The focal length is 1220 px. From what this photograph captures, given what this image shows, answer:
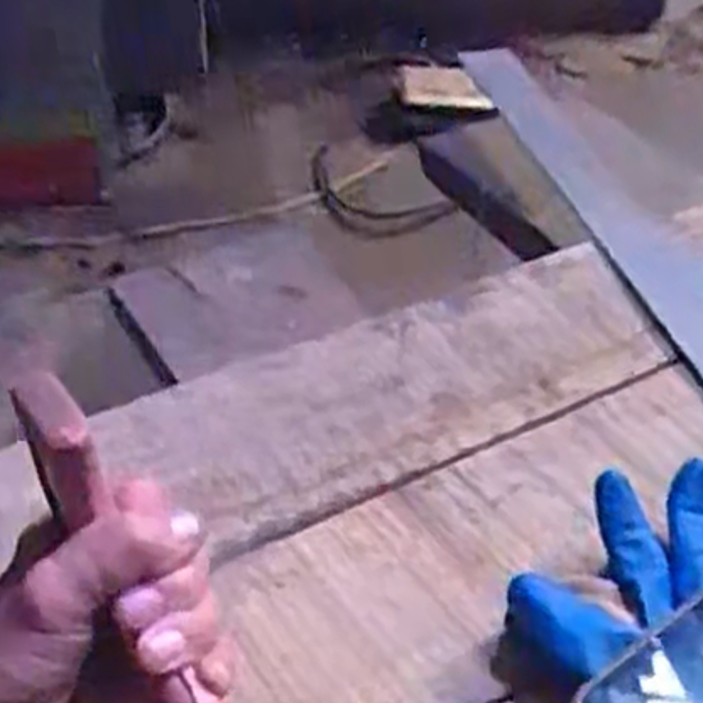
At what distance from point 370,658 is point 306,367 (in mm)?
203

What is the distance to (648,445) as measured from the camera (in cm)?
60.1

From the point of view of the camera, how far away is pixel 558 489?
0.580 m

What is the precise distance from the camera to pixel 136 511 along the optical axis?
437mm

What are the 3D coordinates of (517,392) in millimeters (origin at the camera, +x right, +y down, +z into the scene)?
(87, 22, 639)

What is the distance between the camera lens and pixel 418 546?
0.550 metres

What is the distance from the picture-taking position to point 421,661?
0.498m

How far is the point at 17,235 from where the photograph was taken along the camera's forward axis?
5.036 ft

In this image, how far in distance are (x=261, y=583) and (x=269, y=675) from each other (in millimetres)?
51

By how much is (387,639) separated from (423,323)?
0.728 feet

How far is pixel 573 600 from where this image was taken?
480 mm

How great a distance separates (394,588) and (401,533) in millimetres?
36

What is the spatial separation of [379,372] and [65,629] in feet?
0.905

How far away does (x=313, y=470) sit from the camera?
1.949ft

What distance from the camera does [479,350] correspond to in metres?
0.666

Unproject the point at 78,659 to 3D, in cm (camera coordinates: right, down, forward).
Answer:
(-9.5, 10.7, 41.5)

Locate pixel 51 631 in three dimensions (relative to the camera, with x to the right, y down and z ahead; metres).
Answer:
(-0.104, 0.097, 0.413)
